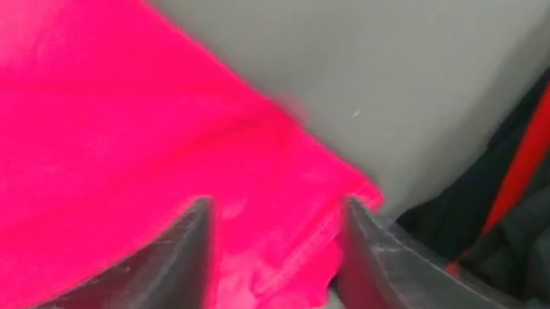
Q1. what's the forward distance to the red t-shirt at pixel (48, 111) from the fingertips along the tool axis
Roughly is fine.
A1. It's 0.08 metres.

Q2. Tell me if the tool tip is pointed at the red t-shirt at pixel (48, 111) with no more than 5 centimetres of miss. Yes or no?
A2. no

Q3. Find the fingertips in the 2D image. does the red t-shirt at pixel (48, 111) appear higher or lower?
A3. In the 2D image, the red t-shirt at pixel (48, 111) appears higher than the fingertips.

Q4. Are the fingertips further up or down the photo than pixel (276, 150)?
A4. The fingertips are further down in the photo.

